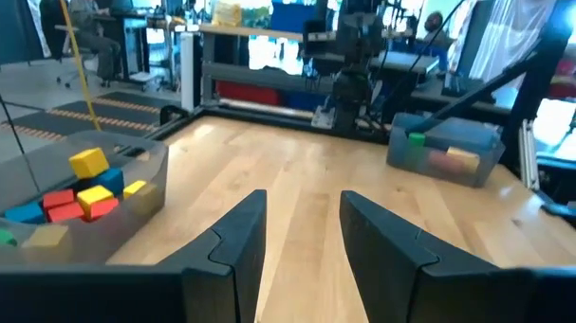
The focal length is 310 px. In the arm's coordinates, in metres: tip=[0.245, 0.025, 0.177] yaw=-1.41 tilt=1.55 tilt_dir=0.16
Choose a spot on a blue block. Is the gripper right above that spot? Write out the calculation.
Blue block: pixel (27, 214)
Spot straight below the gripper: below the picture
Gap right in the picture ≈ -0.270 m
Gap up in the picture ≈ 0.190 m
Picture right, in the arm's axes = (cos(yaw), sin(yaw)) = (cos(-1.41), sin(-1.41)) = (0.160, -0.987)
Picture up, in the arm's axes = (-sin(yaw), cos(yaw)) = (0.987, 0.160)
Move = gap right * picture right + gap up * picture up = -0.270 * (0.160, -0.987) + 0.190 * (0.987, 0.160) = (0.144, 0.297) m
Goal = tip + move = (0.245, 0.025) + (0.144, 0.297) = (0.389, 0.322) m
Distance to move = sqrt(0.144^2 + 0.297^2) = 0.330 m
Lined up (within 0.02 m)? 0.330 >= 0.02, so no
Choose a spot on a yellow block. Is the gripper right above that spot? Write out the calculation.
Yellow block: pixel (89, 165)
Spot straight below the gripper: below the picture
Gap right in the picture ≈ -0.250 m
Gap up in the picture ≈ 0.281 m
Picture right, in the arm's axes = (cos(yaw), sin(yaw)) = (cos(-1.41), sin(-1.41)) = (0.160, -0.987)
Picture up, in the arm's axes = (-sin(yaw), cos(yaw)) = (0.987, 0.160)
Move = gap right * picture right + gap up * picture up = -0.250 * (0.160, -0.987) + 0.281 * (0.987, 0.160) = (0.237, 0.292) m
Goal = tip + move = (0.245, 0.025) + (0.237, 0.292) = (0.482, 0.317) m
Distance to move = sqrt(0.237^2 + 0.292^2) = 0.376 m
Lined up (within 0.02 m)? 0.376 >= 0.02, so no
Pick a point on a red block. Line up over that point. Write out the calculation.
Red block: pixel (56, 199)
Spot straight below the gripper: below the picture
Gap right in the picture ≈ -0.259 m
Gap up in the picture ≈ 0.221 m
Picture right, in the arm's axes = (cos(yaw), sin(yaw)) = (cos(-1.41), sin(-1.41)) = (0.160, -0.987)
Picture up, in the arm's axes = (-sin(yaw), cos(yaw)) = (0.987, 0.160)
Move = gap right * picture right + gap up * picture up = -0.259 * (0.160, -0.987) + 0.221 * (0.987, 0.160) = (0.177, 0.291) m
Goal = tip + move = (0.245, 0.025) + (0.177, 0.291) = (0.422, 0.316) m
Distance to move = sqrt(0.177^2 + 0.291^2) = 0.341 m
Lined up to begin with (within 0.02 m)? 0.341 >= 0.02, so no
